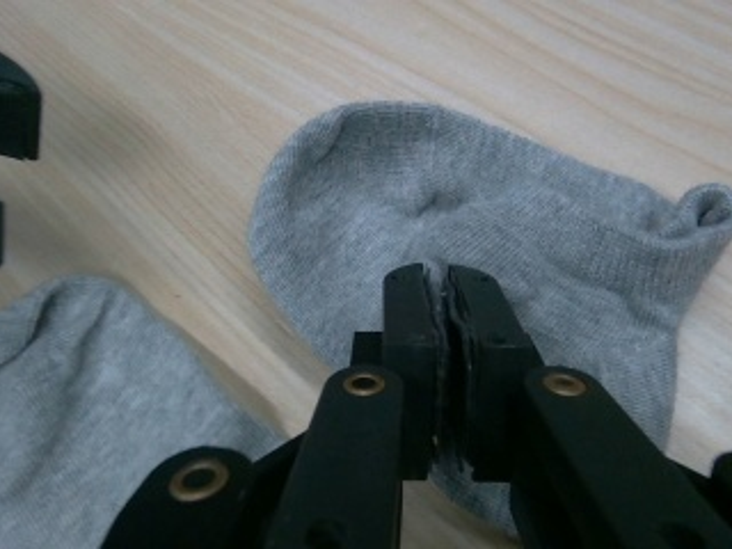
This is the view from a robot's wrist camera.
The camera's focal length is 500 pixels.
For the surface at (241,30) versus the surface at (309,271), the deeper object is the surface at (241,30).
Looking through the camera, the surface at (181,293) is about 13 cm away.
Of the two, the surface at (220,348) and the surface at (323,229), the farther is the surface at (220,348).
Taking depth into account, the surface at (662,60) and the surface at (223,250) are 14 cm apart.
